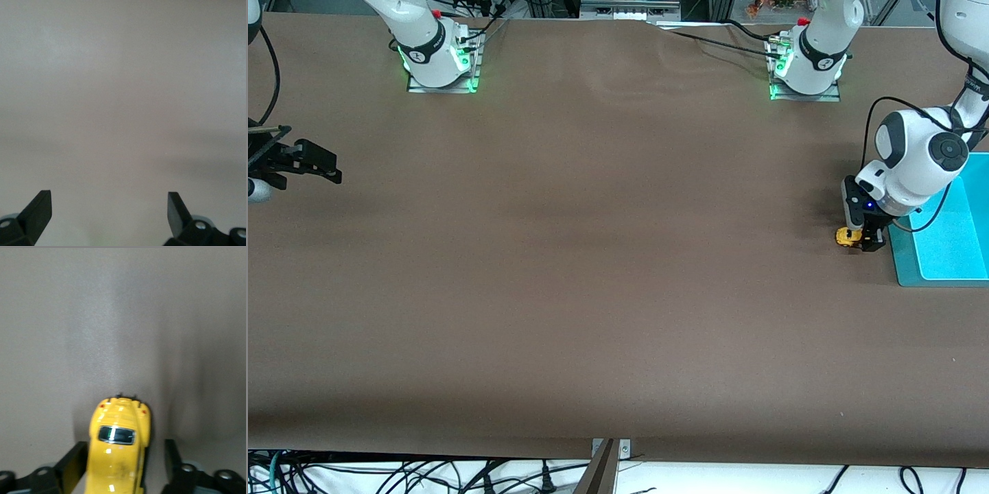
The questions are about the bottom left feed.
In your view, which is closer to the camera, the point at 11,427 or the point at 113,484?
the point at 113,484

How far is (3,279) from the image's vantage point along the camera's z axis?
0.17 m

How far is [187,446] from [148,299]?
12.3 cm

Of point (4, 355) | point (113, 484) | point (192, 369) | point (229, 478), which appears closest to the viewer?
point (229, 478)

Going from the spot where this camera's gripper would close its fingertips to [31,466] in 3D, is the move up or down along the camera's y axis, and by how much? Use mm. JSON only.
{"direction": "down", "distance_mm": 21}

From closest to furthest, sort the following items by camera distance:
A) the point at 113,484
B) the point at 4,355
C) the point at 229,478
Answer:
the point at 229,478
the point at 113,484
the point at 4,355

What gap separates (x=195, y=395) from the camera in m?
0.16

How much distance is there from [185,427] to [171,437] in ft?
0.05

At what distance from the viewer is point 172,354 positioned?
155 mm

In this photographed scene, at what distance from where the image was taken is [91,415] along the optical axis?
17.0cm

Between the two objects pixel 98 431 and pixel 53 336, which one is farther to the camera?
pixel 53 336

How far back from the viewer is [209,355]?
15.1cm

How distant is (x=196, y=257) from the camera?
0.15 m

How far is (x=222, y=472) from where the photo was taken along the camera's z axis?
0.10 meters

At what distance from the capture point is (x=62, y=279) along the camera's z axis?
162mm

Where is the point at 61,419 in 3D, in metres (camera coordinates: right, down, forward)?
(-0.052, 0.042, 0.174)

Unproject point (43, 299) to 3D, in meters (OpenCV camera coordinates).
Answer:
(-0.064, -0.058, 0.166)

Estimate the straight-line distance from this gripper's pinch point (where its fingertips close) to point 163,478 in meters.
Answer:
0.04

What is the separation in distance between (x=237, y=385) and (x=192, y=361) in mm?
40

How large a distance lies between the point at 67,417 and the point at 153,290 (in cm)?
12.6

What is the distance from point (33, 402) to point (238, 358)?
0.565 feet

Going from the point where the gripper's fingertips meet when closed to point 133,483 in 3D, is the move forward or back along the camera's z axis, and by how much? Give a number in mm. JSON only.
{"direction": "back", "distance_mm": 32}

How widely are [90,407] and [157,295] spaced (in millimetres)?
105

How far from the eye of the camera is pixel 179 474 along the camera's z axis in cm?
10.4

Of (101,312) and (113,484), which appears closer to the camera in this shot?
(113,484)

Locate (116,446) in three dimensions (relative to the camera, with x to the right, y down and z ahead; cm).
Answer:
(-0.4, 5.0, 13.1)

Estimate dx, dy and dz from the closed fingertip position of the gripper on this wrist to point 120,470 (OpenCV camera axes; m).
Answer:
(-0.004, 0.002, -0.034)
